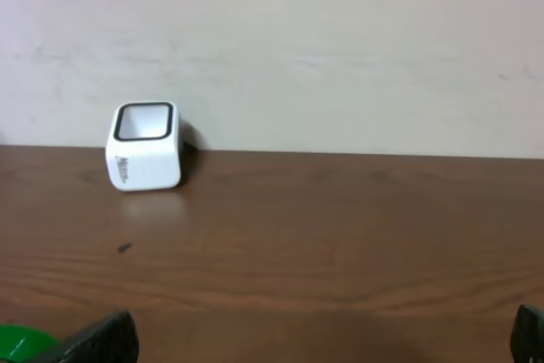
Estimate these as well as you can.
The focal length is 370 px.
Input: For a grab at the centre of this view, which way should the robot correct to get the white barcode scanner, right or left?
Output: left
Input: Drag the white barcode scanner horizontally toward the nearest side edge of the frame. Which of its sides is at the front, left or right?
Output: left
